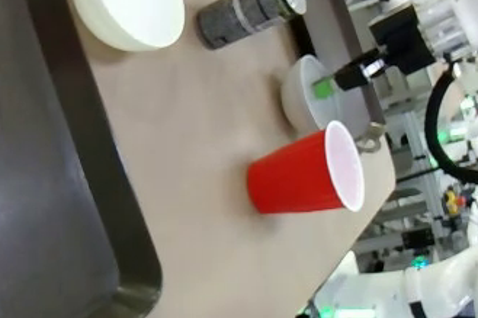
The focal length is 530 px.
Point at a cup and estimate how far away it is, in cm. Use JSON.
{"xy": [313, 174], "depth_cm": 52.0}
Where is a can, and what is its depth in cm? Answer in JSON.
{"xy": [268, 0], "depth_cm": 51.1}
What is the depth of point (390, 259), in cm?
275.0
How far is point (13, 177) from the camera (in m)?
0.33
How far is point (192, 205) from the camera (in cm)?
48.9
